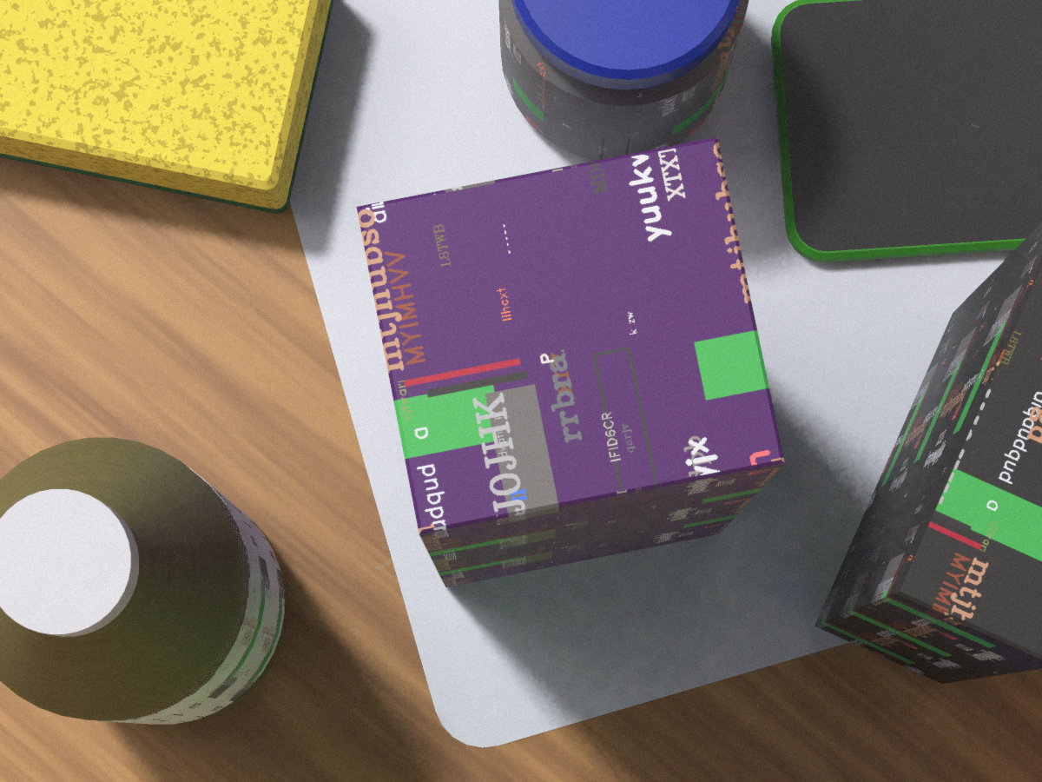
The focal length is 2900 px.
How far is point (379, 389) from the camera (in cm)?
79.5
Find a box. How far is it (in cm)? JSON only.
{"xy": [572, 361], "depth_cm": 59.3}
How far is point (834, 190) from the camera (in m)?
0.793
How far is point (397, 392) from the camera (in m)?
0.592
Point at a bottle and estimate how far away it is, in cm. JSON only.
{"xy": [132, 587], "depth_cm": 60.5}
